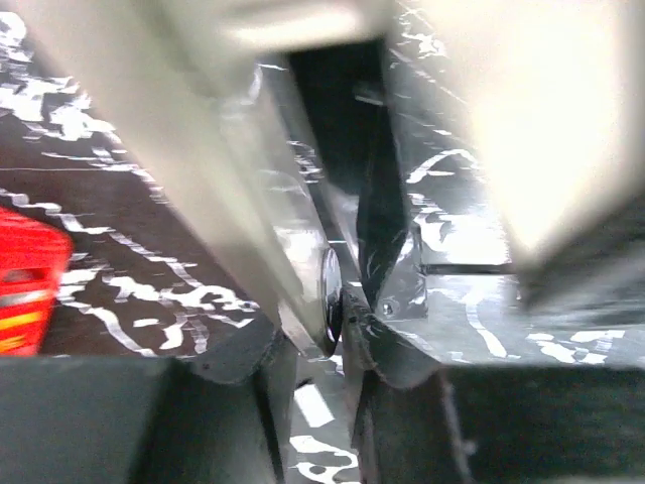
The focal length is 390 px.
please estimate depth for point 242,407
In cm, please. Roughly is fine. Spell it out.
=> nine centimetres
Can you tell how far point 86,159 is from the camera, in cm? Roughly is fine. Spell it out.
=> twenty-six centimetres
For this image, determine the depth of point 125,232. In cm, please. Roughly is fine. Spell it out.
=> twenty-five centimetres
